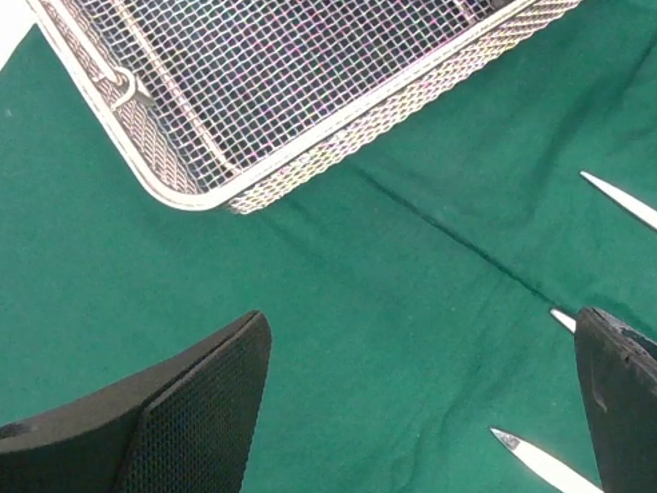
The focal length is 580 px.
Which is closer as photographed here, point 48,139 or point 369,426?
point 369,426

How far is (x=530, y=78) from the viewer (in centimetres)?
29.8

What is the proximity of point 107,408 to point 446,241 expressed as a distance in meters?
0.23

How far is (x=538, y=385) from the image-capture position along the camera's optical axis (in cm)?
28.1

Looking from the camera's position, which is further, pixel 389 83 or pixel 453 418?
pixel 453 418

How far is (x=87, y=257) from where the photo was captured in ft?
1.09

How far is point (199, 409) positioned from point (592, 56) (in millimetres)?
282

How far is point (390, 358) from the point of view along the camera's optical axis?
296mm

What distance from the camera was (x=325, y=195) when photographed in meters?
0.31

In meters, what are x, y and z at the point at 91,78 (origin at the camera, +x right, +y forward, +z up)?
(-0.101, 0.268, 0.073)

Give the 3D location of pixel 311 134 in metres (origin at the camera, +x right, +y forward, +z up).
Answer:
(-0.006, 0.246, 0.047)

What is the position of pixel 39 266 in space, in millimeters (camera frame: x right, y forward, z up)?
(-152, 336, -11)

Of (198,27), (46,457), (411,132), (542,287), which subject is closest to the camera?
(46,457)

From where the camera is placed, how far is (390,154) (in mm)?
307

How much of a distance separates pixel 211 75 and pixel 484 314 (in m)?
0.20

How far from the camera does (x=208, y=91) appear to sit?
1.091 ft

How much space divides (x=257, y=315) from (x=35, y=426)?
0.07 meters

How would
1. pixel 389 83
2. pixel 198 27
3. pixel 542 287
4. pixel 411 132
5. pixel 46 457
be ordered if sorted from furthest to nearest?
pixel 198 27
pixel 411 132
pixel 542 287
pixel 389 83
pixel 46 457

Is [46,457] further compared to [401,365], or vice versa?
[401,365]

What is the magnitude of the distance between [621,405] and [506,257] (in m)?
0.19

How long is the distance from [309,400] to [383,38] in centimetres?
19.9

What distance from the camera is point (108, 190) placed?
1.096ft

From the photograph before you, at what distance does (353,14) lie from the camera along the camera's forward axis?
32.0 centimetres
